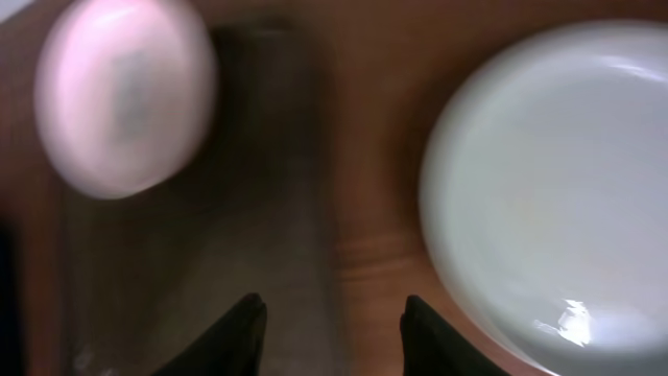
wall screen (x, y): Wall screen not found
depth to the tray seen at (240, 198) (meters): 0.29
